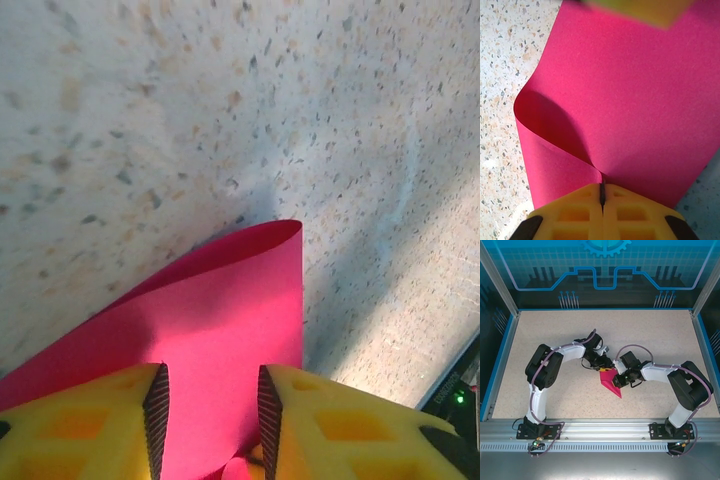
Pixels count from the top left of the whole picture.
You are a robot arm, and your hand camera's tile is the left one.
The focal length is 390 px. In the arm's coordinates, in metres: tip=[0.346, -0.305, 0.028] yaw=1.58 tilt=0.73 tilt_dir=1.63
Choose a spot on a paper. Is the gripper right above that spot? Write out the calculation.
Paper: pixel (219, 310)
Spot straight below the gripper: (181, 354)
Error right in the image ≈ 0.012 m
Error up in the image ≈ 0.009 m
Image right, in the arm's axes = (cos(yaw), sin(yaw)) = (cos(1.58), sin(1.58)) = (-0.009, 1.000)
Image up, in the arm's axes = (-sin(yaw), cos(yaw)) = (-1.000, -0.009)
Move = error right × image right + error up × image up = 0.012 × (-0.009, 1.000) + 0.009 × (-1.000, -0.009) = (-0.009, 0.012) m
New position = tip + move = (0.346, -0.305) + (-0.009, 0.012) = (0.337, -0.293) m
Distance to move = √((-0.009)² + 0.012²) = 0.015 m
Lined up (within 0.02 m)? 0.015 < 0.02, so yes
